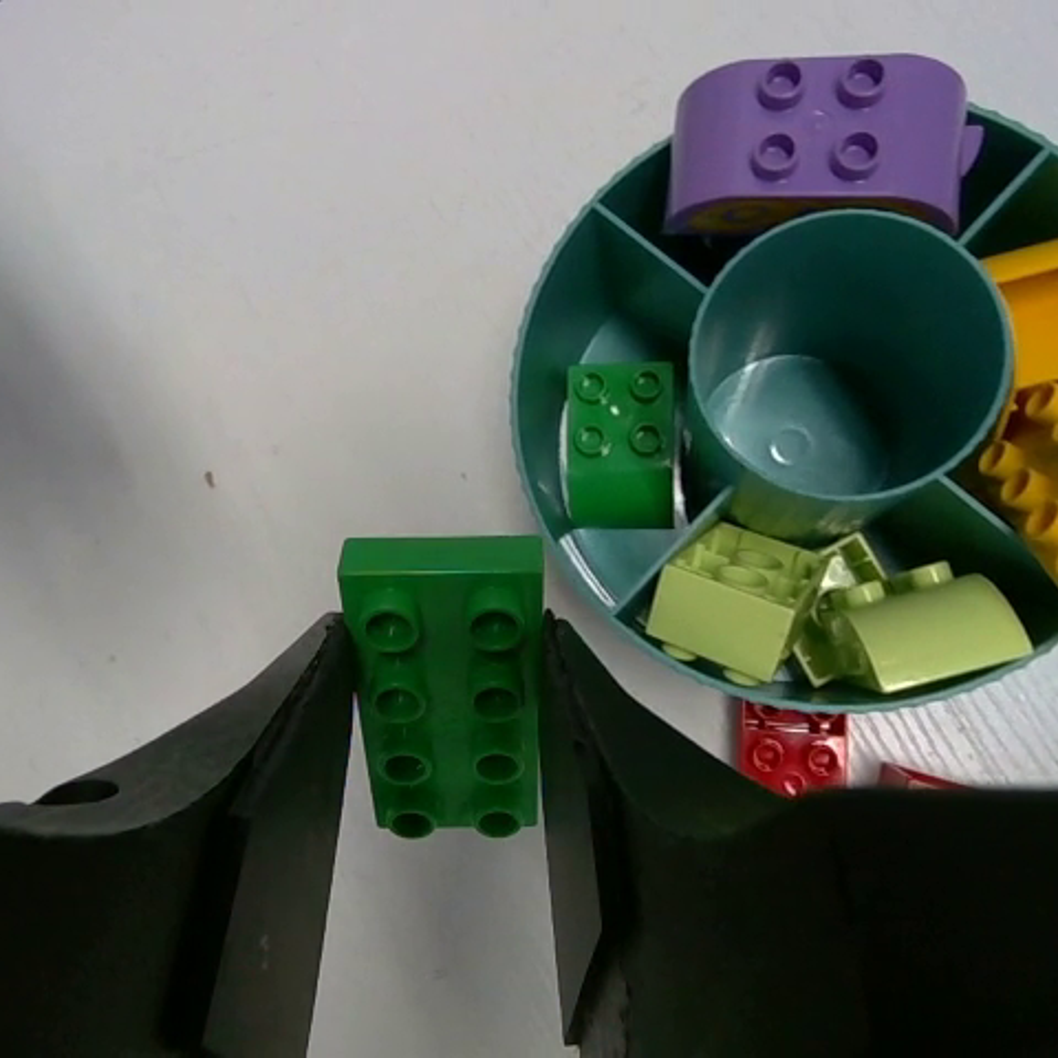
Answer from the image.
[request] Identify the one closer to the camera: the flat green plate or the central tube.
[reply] the flat green plate
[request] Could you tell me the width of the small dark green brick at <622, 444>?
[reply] about 1.3 in
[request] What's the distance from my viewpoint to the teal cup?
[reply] about 8.5 in
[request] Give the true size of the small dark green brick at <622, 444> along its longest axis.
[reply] about 1.9 in
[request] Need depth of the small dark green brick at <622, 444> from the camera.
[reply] about 9.9 in
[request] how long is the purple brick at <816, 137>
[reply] about 2.6 in
